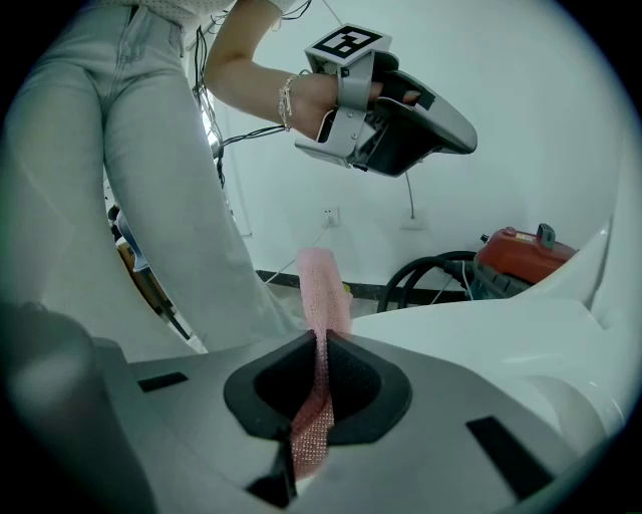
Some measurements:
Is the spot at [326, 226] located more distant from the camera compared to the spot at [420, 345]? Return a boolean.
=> True
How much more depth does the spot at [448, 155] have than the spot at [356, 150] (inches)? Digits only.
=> 10.1
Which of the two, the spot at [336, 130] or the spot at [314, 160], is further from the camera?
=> spot at [314, 160]
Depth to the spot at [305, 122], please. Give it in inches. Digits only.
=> 5.2
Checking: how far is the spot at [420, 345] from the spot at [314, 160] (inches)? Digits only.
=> 27.2
